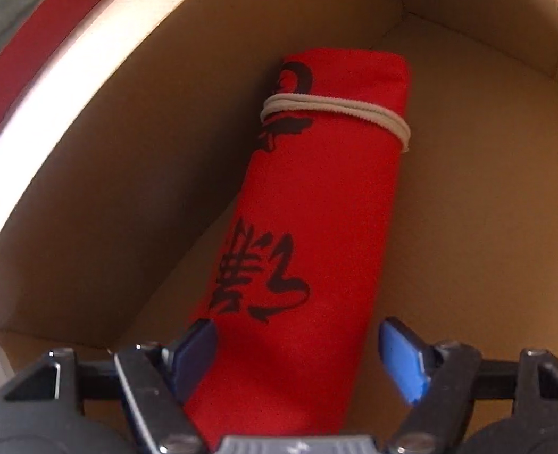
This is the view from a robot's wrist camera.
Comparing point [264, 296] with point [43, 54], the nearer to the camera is point [264, 296].
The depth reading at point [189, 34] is 0.17 metres.
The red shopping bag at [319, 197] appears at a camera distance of 0.17 metres.
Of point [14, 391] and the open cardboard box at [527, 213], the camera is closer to point [14, 391].
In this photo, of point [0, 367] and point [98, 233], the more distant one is point [98, 233].
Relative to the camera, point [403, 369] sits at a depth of 0.10 metres.
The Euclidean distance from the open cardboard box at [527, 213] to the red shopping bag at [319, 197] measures 0.11 metres.
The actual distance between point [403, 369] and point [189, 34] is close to 0.16 metres.
